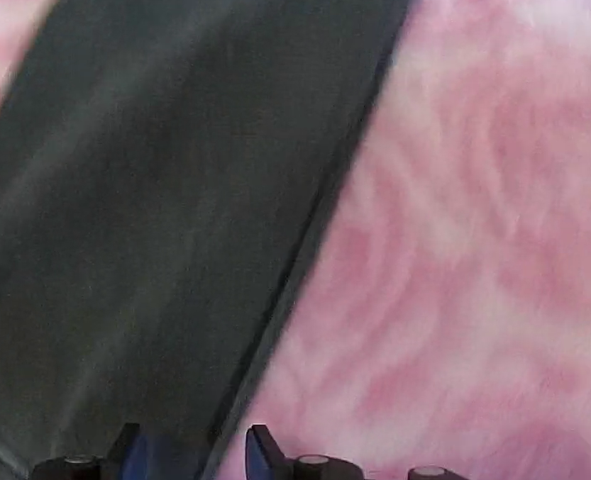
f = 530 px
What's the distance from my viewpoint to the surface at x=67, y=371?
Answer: Looks like 18.3 centimetres.
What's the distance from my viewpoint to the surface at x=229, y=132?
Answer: Looks like 20.9 centimetres.
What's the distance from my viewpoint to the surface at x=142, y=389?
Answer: Looks like 18.0 centimetres.
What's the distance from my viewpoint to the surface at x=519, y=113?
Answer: Looks like 19.8 centimetres.
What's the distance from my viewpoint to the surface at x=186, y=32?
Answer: Looks like 22.6 centimetres.
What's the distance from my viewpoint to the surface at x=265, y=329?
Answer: Looks like 18.7 centimetres.
